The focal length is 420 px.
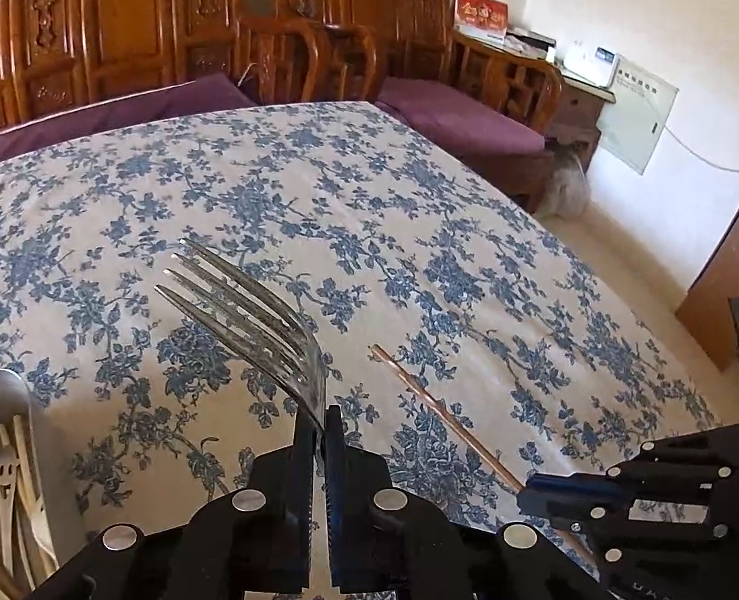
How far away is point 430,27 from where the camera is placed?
1.322 meters

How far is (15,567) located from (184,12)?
1.296 meters

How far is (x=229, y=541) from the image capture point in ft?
0.210

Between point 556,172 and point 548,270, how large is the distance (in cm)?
137.7

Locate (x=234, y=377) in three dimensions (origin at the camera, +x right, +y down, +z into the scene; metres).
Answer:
(-0.087, 0.050, 0.255)

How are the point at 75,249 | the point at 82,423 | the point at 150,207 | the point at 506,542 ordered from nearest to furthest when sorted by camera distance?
the point at 506,542
the point at 82,423
the point at 75,249
the point at 150,207

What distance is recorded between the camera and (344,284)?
0.339m

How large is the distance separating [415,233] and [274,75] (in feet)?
2.285

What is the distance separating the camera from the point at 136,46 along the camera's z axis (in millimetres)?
878

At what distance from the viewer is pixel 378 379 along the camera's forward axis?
0.911ft

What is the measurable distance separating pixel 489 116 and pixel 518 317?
0.989 m

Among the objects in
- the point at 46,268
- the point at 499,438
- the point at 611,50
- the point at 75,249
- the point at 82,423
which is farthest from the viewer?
the point at 611,50

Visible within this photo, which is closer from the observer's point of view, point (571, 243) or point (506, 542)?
point (506, 542)

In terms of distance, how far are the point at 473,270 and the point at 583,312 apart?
0.405 feet

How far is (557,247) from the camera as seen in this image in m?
0.459

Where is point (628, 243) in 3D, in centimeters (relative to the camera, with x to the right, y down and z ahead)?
(114.0, -25.1, 155.2)

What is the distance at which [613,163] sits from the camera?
4.955 feet

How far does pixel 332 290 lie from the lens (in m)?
0.331

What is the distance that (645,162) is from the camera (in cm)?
137.1

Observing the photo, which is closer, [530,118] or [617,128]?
[530,118]

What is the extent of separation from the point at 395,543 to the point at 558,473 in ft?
0.743

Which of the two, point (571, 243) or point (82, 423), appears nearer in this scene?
point (82, 423)

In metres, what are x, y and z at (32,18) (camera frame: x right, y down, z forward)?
(-0.884, -0.806, 0.649)
